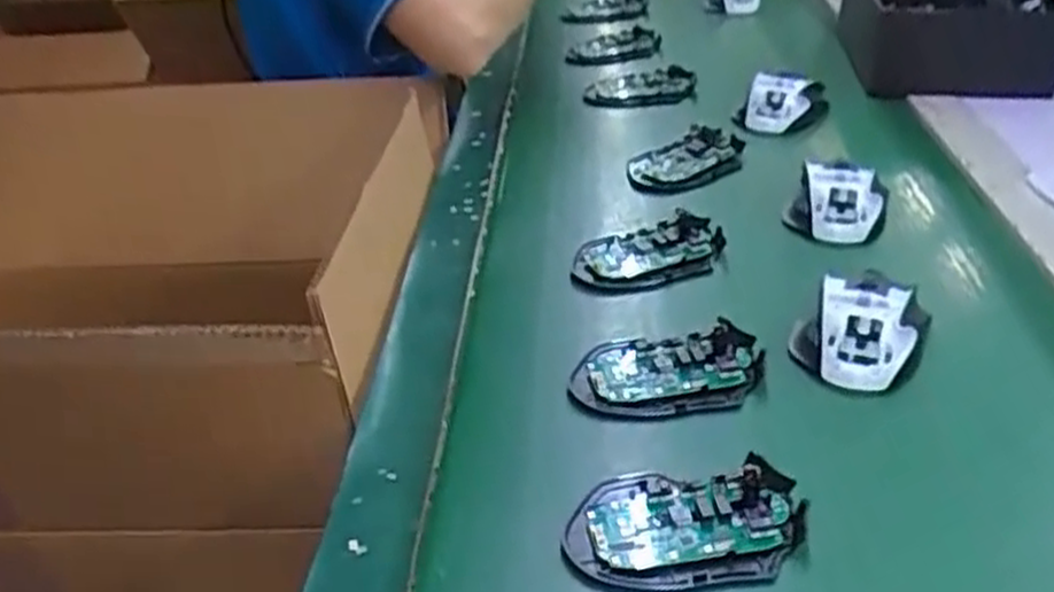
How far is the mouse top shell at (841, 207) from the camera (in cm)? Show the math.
Opposite edges: (784, 210), (885, 210)
Physical size ≈ 7.9 cm
Size in the image = 885 - 784 = 101 px
Focal length ≈ 920 px
Distance from the camera = focal length · physical size / size in the image = 920 · 7.9 / 101 = 72.0 cm
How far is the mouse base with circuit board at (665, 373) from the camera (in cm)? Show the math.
Opposite edges: (569, 396), (764, 352)
Physical size ≈ 12.2 cm
Size in the image = √((764 - 569)² + (396 - 352)²) = 200 px
Distance from the camera = focal length · physical size / size in the image = 920 · 12.2 / 200 = 56.1 cm
